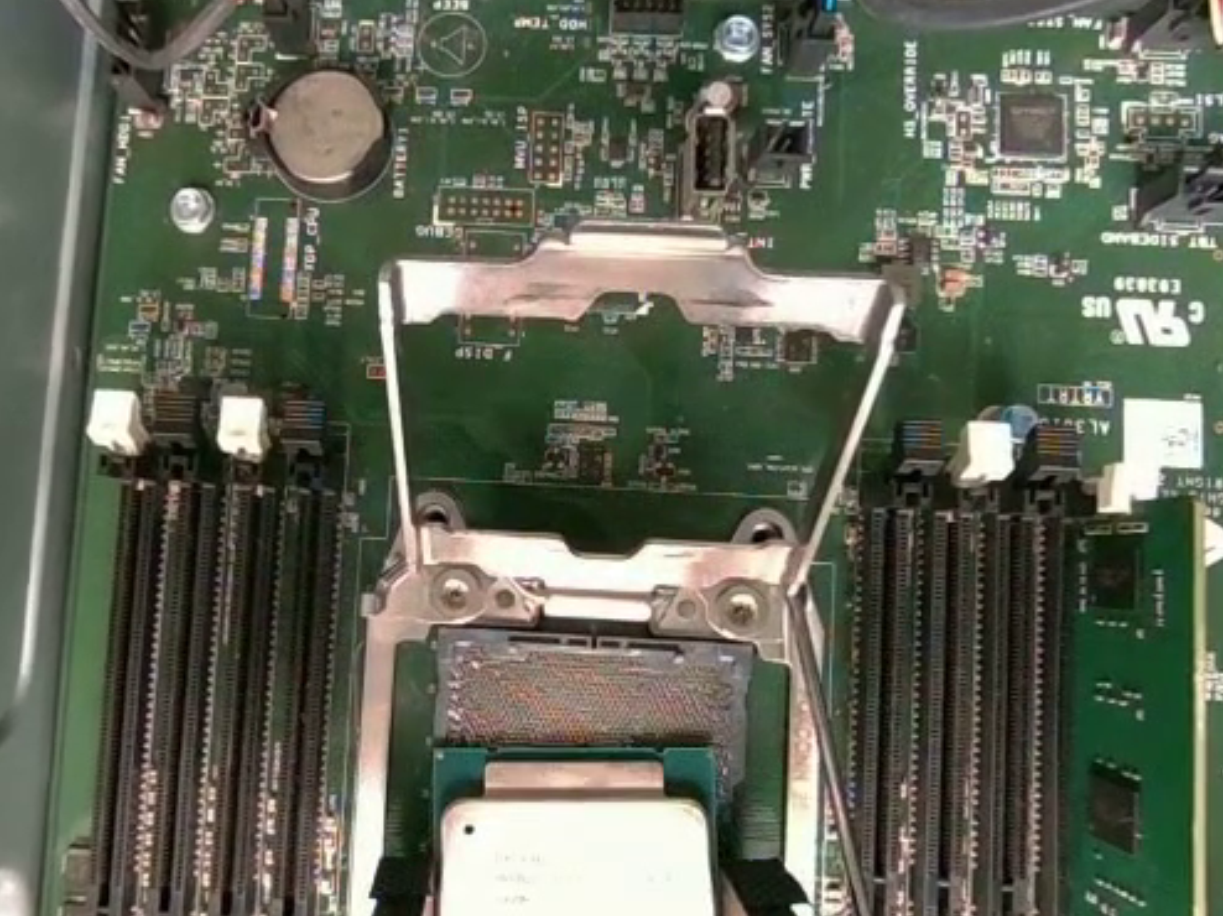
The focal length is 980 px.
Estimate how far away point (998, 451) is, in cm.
14.7
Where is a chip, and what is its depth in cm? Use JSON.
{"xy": [1031, 117], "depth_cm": 16.9}
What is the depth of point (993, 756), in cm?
15.8
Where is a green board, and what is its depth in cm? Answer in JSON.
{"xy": [1080, 315], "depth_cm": 16.6}
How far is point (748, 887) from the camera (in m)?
0.13
